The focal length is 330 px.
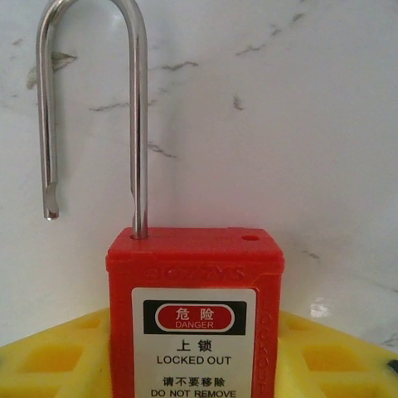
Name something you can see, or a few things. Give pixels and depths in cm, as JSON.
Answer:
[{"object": "safety padlock", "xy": [195, 316], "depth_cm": 7.1}]

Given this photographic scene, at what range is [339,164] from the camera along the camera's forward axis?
8.7cm

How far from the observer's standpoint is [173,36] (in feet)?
0.265

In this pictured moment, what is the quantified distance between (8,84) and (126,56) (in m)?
0.032

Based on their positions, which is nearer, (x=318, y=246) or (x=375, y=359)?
(x=375, y=359)

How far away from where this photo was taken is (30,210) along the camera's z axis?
0.089 m

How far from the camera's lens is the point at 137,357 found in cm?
7.3

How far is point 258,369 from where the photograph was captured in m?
0.073

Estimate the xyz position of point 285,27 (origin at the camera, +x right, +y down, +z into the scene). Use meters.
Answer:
(0.021, -0.042, 0.080)

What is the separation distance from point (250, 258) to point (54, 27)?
2.88 inches

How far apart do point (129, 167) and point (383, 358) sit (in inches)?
2.82

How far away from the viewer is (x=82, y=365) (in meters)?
0.061

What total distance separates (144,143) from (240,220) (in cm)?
3.3

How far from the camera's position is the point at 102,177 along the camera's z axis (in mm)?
87

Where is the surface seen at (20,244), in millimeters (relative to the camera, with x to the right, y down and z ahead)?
(-51, 13, 91)

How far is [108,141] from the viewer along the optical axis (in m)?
0.085
